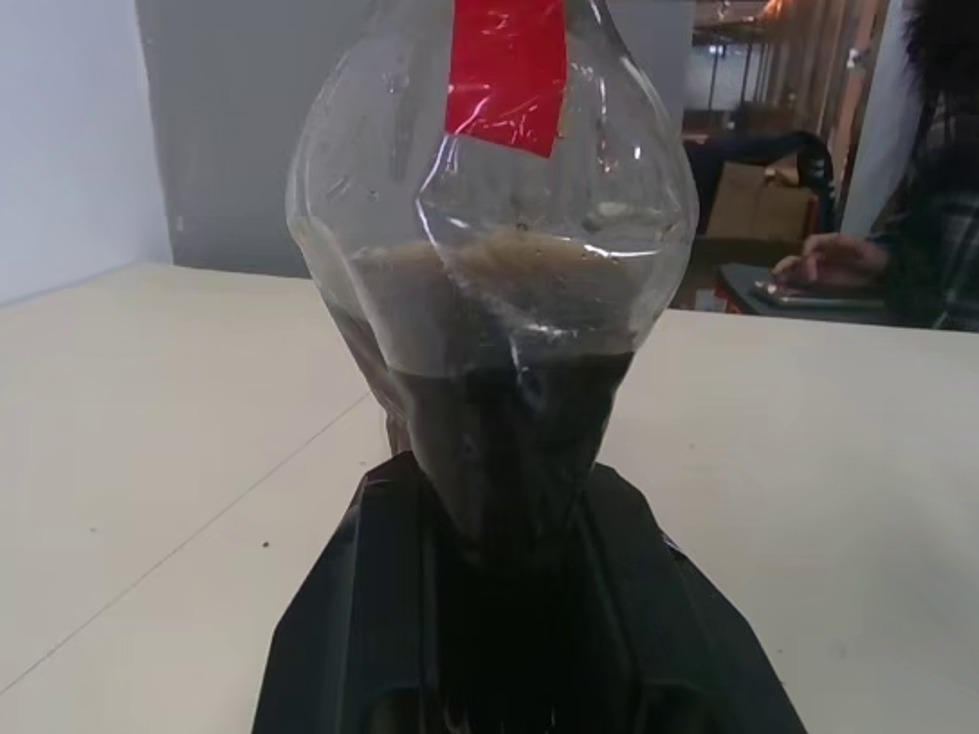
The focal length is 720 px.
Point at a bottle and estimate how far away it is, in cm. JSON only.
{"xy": [527, 125], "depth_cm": 6.5}
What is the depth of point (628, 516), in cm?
7.1
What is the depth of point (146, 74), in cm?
73.9
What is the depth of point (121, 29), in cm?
70.1
